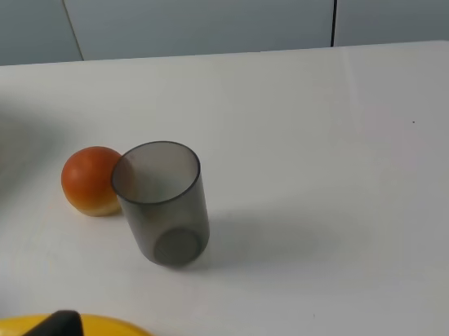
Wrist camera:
The real width of the cup is roughly 67 millimetres.
The physical length of the cup comes to roughly 111 millimetres.
From the lens, the cup is about 367 millimetres away.
